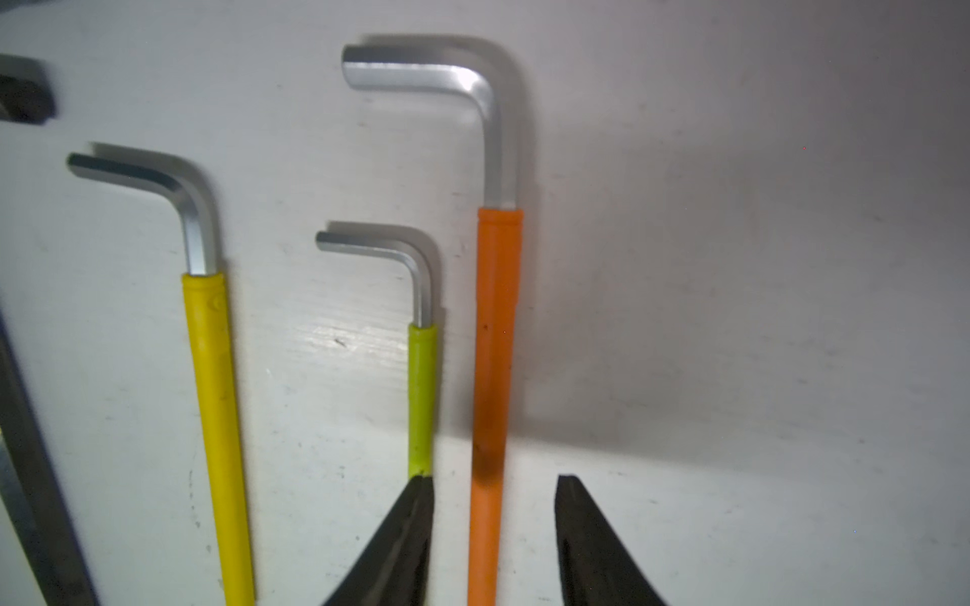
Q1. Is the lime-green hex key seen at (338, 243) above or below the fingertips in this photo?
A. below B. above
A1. B

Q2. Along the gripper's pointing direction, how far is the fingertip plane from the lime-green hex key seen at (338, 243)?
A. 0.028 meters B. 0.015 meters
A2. A

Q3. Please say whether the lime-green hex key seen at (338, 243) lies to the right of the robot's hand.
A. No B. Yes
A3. A

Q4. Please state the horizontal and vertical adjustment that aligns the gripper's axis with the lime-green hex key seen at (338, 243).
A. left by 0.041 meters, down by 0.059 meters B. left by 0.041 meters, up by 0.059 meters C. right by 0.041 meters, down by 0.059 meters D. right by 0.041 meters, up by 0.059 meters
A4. B

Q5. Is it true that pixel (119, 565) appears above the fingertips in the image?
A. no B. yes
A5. A

